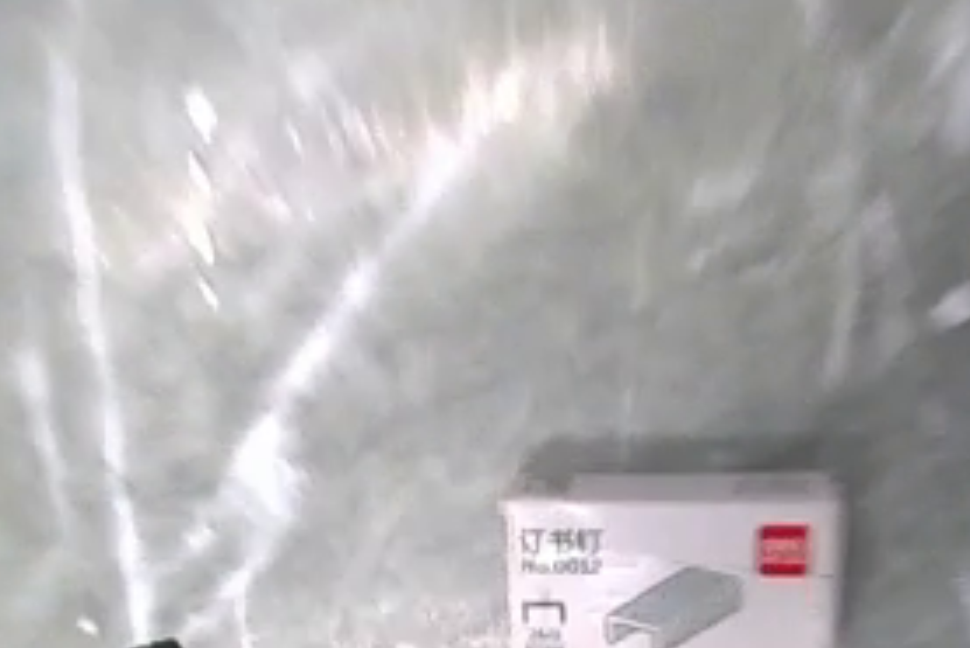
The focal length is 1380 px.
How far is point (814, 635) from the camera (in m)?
0.222
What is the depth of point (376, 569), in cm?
24.4
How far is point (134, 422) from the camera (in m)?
0.241
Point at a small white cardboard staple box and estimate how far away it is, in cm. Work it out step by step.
Position in the image: (702, 576)
Edge pixels: (509, 576), (838, 576)
Size in pixels = 838 − 509 = 329 px
True size ≈ 5.3 cm
Distance = focal length × true size / size in pixels = 1380 × 5.3 / 329 = 22.2 cm
